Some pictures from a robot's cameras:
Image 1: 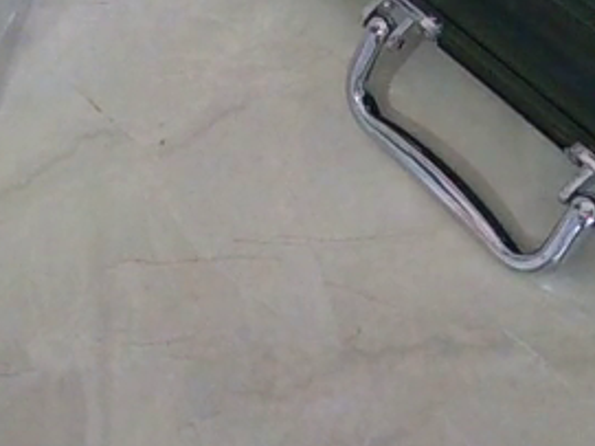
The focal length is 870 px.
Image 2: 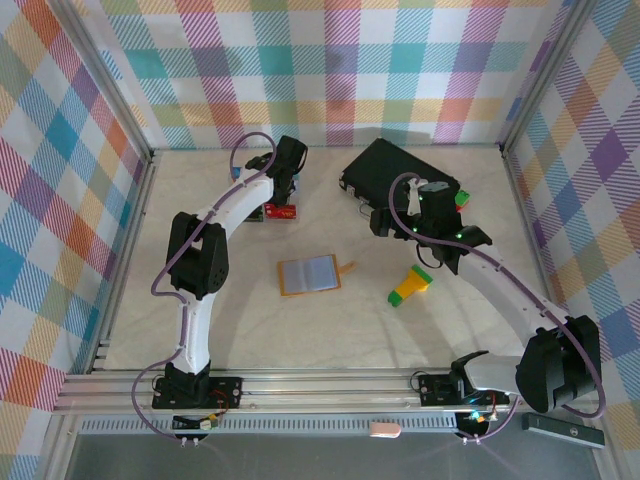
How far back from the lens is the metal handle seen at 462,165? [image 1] 11.8 in
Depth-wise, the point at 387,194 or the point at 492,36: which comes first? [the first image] the point at 492,36
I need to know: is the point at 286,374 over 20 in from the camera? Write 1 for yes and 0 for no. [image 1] 0
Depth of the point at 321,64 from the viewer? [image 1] 13.1 in
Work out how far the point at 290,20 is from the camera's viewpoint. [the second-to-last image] 13.6 in
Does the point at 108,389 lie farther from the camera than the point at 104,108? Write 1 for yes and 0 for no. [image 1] 0
